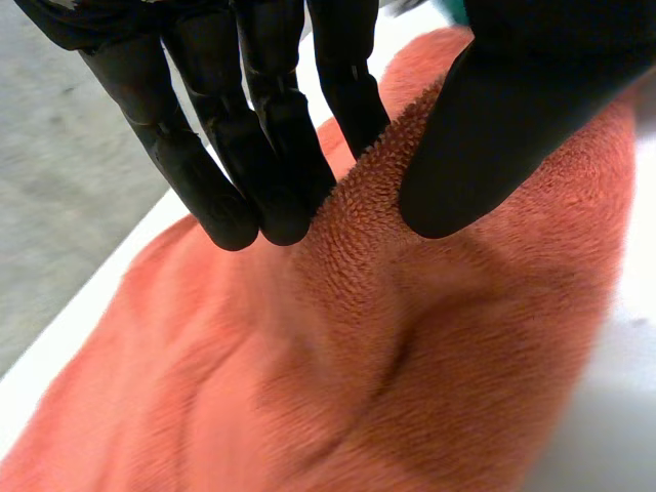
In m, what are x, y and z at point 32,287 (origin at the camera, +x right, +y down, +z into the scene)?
(-0.353, 0.045, 0.474)

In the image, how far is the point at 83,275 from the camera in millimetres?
509

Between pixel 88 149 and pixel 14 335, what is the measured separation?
9.48 inches

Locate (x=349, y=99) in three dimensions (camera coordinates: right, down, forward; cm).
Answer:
(0.7, -5.4, 14.4)

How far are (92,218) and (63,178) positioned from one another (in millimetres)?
58

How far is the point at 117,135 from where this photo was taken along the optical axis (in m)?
0.533

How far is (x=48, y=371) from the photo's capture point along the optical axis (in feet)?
1.259

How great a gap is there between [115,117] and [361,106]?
503 mm

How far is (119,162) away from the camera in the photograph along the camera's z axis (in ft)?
1.754

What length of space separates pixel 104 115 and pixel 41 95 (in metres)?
0.067

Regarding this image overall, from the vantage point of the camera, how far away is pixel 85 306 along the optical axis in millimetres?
448

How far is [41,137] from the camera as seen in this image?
1.566ft

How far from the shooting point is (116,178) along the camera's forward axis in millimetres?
533

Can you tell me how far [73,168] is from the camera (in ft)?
1.640

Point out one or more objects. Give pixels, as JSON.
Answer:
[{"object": "orange towel", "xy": [360, 358]}]
